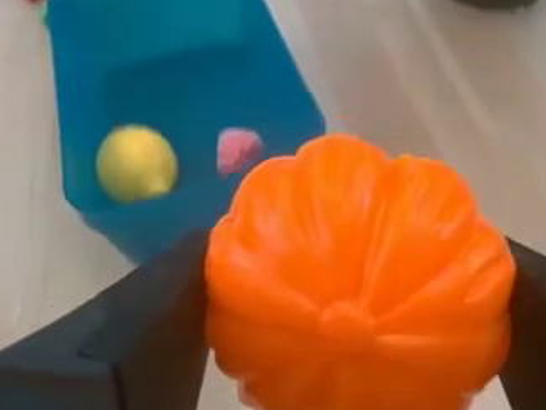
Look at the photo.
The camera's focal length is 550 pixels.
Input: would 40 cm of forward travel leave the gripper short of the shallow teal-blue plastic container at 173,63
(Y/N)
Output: N.
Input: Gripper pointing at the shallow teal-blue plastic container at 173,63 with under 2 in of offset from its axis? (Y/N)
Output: N.
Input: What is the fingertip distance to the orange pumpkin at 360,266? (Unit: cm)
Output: 2.5
